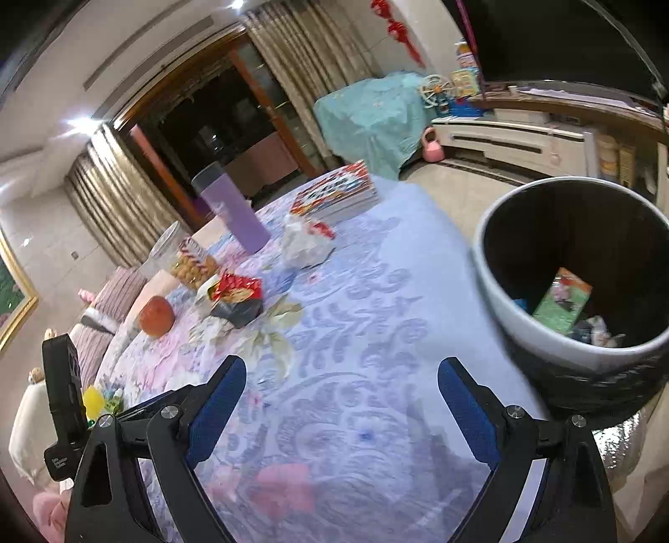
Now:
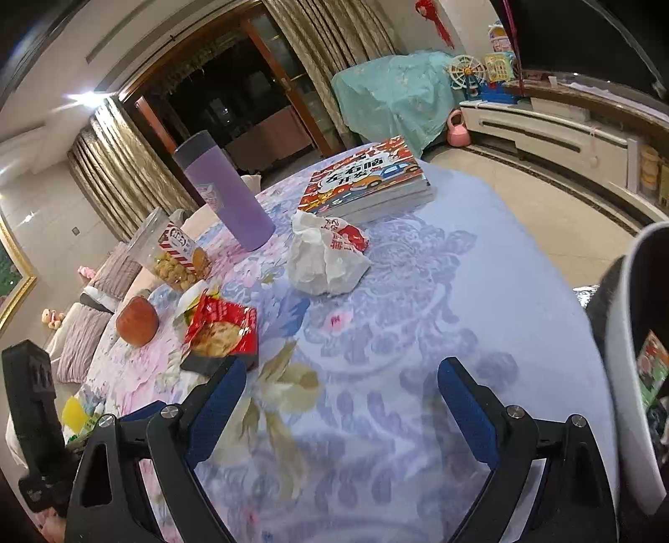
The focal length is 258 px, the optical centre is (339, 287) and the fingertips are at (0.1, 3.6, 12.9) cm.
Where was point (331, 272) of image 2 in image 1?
[309, 248]
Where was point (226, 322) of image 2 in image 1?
[241, 288]
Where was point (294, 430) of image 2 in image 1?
[287, 336]
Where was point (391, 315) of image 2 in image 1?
[345, 267]
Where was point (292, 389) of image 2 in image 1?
[286, 315]
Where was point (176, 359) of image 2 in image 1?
[197, 331]
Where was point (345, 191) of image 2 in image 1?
[320, 203]
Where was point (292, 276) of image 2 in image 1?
[285, 258]
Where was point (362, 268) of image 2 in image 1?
[329, 247]
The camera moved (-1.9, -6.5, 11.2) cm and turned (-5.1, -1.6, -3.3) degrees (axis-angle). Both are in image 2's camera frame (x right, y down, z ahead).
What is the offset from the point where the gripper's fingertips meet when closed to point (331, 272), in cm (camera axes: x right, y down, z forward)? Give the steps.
Same point in image 1: (309, 248)
Lens distortion: small
Corrected for the turn = (309, 248) rotated by (5.1, 1.6, 3.3) degrees = (319, 223)
Disparity in y = 223 − 272 = -49 px
Pixels from centre = 223 − 287 = -64 px
Depth = (focal length × move down − pixels from centre × move ahead) ÷ disparity = (258 × (-6.5) − (-64) × 11.2) ÷ (-49) = (-1677 − (-716.8)) ÷ (-49) = -960.2 ÷ (-49) = 19.6 cm
Right of the camera = (x − centre x) × depth ÷ focal length = (331 − 339) × 19.6 ÷ 258 = -0.6 cm
Down from the camera = (y − centre y) × depth ÷ focal length = (272 − 287) × 19.6 ÷ 258 = -1.1 cm
Offset = (right, down, depth) − fingertips = (-0.6, -1.1, 19.6) − (0.1, 3.6, 12.9) = (-0.7, -4.7, 6.7) cm
Between the fingers? no
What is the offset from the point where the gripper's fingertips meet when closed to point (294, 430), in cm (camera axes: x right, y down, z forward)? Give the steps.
Same point in image 1: (287, 336)
Lens distortion: too large to triangulate
Depth by eye ≈ 14.1 cm
Right of the camera ≈ -2.8 cm
Down from the camera ≈ 9.0 cm
Offset = (right, down, depth) − fingertips = (-2.8, 9.0, 14.1) − (0.1, 3.6, 12.9) = (-2.9, 5.4, 1.2) cm
Between the fingers? no
